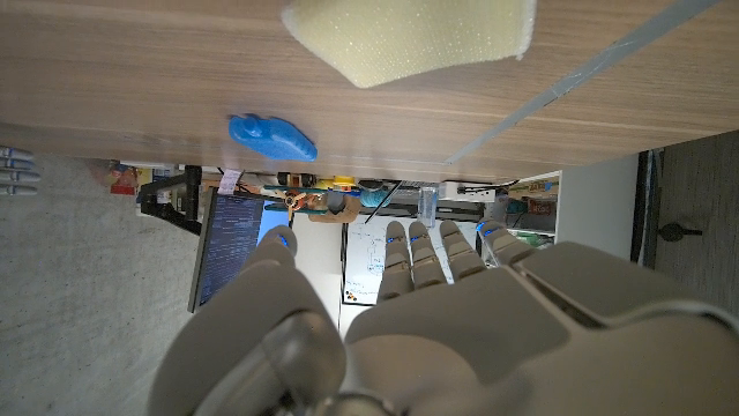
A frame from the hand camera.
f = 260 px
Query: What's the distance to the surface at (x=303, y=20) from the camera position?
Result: ~0.4 ft
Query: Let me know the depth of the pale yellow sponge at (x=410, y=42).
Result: ~0.4 ft
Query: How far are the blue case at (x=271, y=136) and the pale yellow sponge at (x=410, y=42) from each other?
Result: ~0.8 ft
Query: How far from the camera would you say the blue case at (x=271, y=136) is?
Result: ~1.0 ft
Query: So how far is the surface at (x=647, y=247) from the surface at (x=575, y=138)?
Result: ~5.3 ft
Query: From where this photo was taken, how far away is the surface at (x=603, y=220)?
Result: ~4.6 ft
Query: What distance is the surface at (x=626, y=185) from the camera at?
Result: ~4.6 ft
